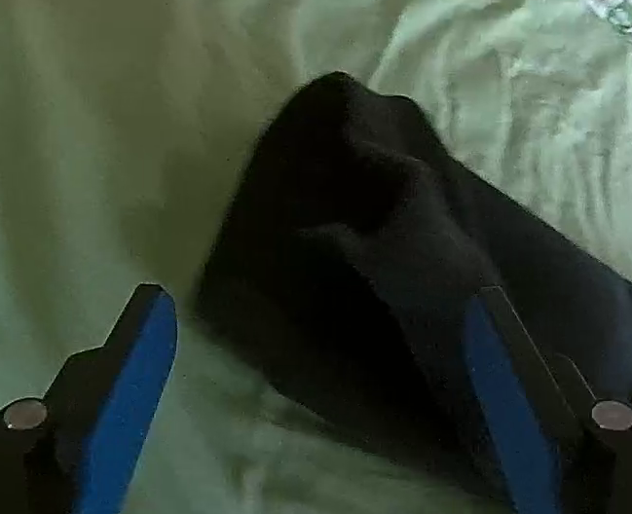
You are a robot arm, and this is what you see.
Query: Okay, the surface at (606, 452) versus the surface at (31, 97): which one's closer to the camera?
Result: the surface at (606, 452)
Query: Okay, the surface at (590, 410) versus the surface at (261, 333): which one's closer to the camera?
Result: the surface at (590, 410)
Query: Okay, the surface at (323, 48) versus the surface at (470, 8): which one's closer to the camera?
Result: the surface at (323, 48)
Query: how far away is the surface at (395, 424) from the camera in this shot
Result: 18.5 centimeters
